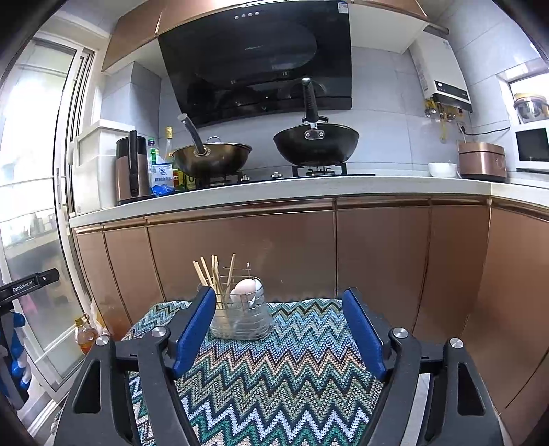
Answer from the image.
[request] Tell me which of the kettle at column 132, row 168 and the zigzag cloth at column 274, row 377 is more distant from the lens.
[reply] The kettle.
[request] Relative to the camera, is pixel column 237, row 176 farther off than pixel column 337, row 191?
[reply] Yes.
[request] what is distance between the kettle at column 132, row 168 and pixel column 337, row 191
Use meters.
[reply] ~0.662 m.
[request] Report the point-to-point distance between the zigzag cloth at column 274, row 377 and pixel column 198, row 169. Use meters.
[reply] ~0.724 m.
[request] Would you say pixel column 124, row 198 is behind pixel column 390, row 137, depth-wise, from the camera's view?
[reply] No.
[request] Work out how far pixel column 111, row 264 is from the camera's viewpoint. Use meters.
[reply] ~0.636 m.
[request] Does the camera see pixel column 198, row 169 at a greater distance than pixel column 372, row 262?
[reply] Yes.
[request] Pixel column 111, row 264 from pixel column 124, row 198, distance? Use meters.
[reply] ~0.269 m.
